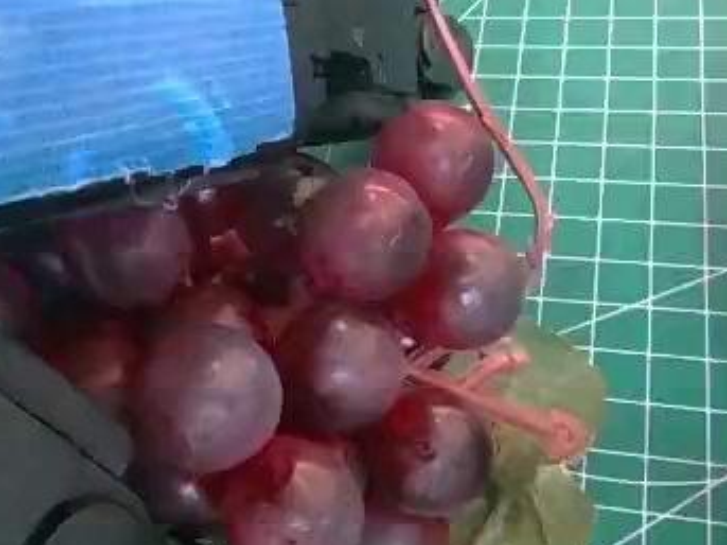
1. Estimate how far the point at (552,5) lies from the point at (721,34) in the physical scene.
1.5 inches
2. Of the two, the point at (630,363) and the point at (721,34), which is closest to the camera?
the point at (630,363)
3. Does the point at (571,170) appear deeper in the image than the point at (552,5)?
no
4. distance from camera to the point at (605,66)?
7.6 inches
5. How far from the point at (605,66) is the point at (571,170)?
1.3 inches
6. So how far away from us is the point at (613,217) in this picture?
6.6 inches
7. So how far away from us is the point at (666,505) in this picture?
5.2 inches
